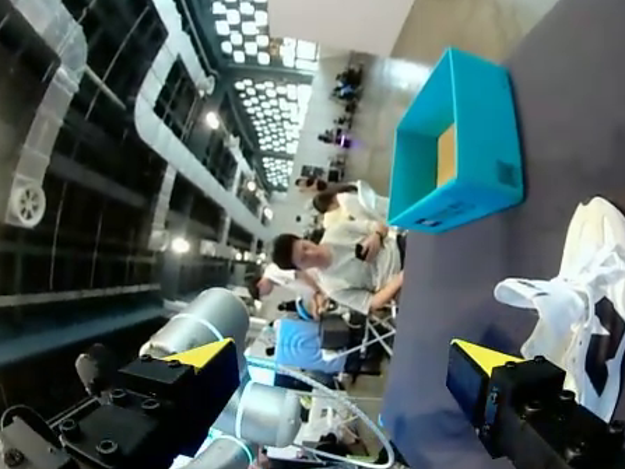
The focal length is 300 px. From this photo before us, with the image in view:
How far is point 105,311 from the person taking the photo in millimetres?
4678

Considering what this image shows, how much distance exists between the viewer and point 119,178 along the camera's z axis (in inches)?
184.77

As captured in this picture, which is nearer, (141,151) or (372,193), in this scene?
(372,193)

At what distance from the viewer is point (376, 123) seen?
204.34 inches

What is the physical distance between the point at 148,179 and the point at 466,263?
6480 mm

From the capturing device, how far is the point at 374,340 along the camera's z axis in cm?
262.7

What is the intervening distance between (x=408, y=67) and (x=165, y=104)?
15.944ft

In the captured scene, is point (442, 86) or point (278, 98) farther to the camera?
point (278, 98)

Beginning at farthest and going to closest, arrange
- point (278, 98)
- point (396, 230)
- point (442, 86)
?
1. point (278, 98)
2. point (396, 230)
3. point (442, 86)

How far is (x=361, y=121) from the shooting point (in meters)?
6.224

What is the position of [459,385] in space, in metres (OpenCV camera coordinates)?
(0.055, 0.059, 0.093)

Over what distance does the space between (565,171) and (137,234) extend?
6.708 metres

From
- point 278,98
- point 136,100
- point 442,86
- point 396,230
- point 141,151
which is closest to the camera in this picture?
point 442,86

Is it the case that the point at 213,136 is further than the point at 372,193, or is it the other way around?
the point at 213,136

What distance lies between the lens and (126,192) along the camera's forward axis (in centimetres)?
500.1

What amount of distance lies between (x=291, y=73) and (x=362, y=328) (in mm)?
6624

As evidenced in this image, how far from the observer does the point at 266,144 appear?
24.573ft

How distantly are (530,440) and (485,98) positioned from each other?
0.544m

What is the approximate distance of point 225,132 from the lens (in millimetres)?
7063

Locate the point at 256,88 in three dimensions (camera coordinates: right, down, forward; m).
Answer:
(-1.536, -3.778, 6.951)

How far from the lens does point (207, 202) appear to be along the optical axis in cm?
729.2

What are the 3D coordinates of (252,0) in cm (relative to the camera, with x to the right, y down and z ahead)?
(-135.7, -465.7, 445.6)

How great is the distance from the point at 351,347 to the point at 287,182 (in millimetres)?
5461
